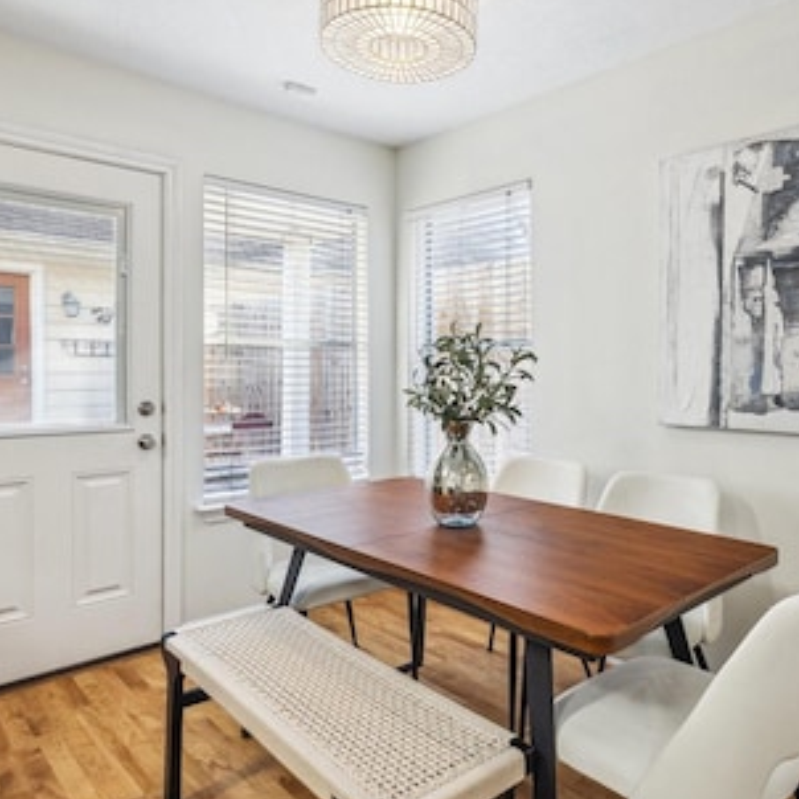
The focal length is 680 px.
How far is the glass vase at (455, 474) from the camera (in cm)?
196.3
